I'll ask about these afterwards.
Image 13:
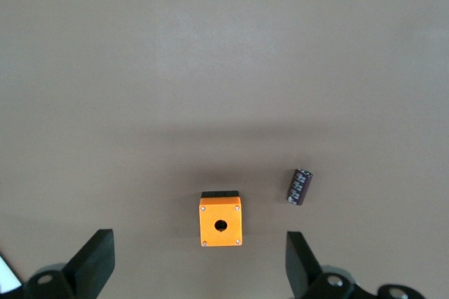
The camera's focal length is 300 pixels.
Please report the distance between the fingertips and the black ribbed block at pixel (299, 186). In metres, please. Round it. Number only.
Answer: 0.40
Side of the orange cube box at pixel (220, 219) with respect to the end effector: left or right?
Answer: right
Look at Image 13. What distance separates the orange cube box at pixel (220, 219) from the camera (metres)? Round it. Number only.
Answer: 0.50
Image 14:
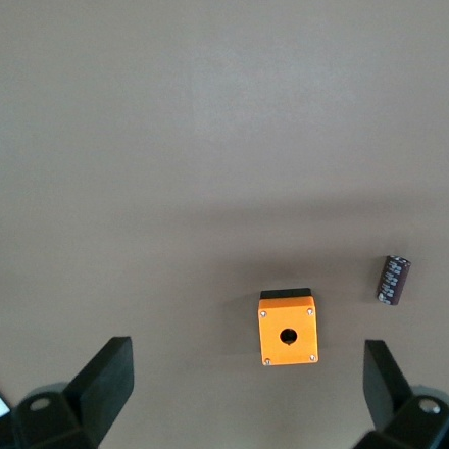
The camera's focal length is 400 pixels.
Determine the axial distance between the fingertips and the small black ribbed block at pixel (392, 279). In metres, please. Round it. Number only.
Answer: 0.36
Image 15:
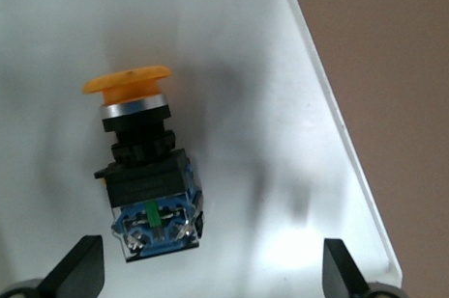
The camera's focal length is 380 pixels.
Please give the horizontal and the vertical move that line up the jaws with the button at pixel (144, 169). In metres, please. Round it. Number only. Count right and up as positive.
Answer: [-0.03, 0.04]
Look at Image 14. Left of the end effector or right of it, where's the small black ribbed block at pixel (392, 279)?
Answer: right
